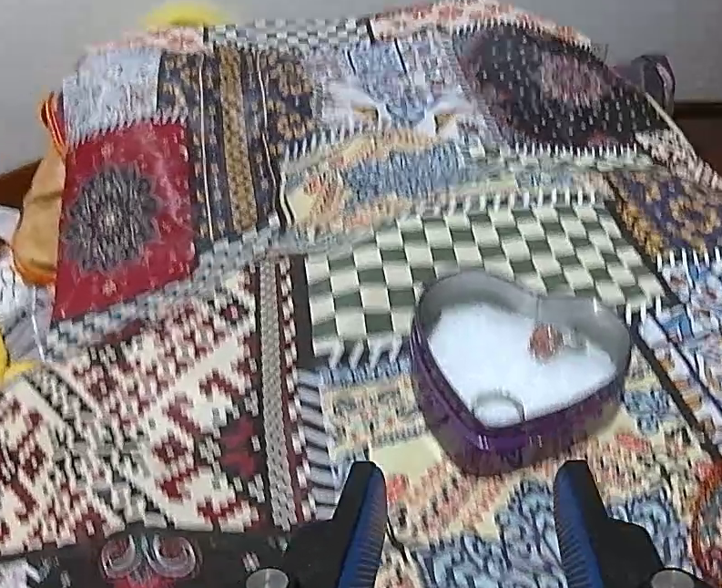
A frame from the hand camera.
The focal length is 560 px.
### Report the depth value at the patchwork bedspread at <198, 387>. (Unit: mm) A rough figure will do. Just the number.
271

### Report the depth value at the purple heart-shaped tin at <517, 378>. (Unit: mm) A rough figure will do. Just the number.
230

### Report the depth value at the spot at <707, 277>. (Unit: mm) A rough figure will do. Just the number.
306

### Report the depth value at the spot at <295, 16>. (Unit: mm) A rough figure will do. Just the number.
1328

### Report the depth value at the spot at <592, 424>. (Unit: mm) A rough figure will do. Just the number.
220

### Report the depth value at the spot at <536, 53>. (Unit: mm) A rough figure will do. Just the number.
694

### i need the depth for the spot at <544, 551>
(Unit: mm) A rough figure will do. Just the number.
182

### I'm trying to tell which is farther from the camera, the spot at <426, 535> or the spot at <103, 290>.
spot at <103, 290>

